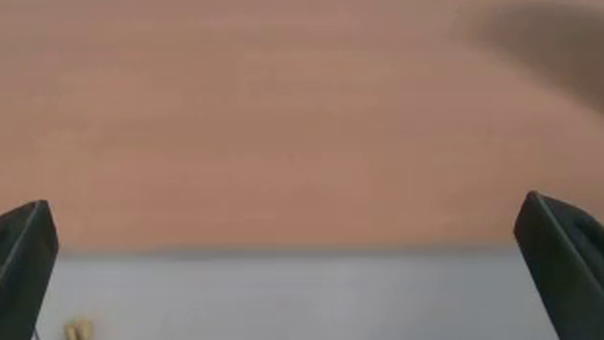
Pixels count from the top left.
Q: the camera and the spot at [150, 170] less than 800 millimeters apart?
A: yes
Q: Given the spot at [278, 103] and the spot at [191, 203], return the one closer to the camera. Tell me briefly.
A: Pretty sure it's the spot at [191, 203].
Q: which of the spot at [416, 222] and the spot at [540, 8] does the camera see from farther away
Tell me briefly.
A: The spot at [540, 8], by depth.
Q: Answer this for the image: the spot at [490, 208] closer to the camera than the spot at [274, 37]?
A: yes
